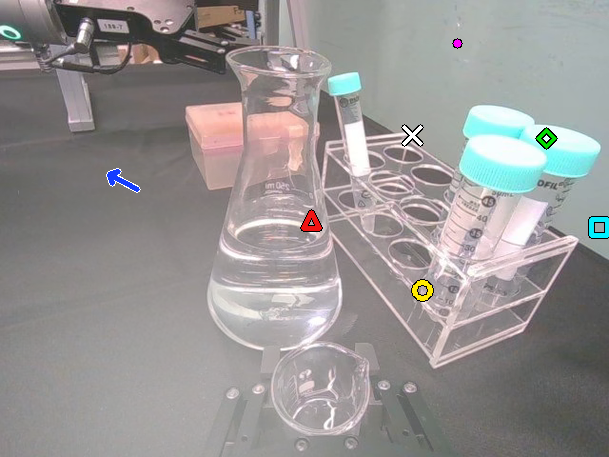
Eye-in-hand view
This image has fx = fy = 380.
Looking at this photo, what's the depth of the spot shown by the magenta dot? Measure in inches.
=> 31.4 in
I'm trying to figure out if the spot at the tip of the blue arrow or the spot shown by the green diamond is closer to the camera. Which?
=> The spot shown by the green diamond
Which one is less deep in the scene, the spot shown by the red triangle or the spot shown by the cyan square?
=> The spot shown by the red triangle
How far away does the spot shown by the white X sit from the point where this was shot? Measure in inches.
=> 39.2 in
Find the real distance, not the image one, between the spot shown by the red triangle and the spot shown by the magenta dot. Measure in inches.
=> 31.1 in
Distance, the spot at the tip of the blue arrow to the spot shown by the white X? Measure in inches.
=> 32.1 in
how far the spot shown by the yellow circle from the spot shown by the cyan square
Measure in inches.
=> 24.0 in
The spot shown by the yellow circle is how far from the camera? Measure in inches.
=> 8.7 in
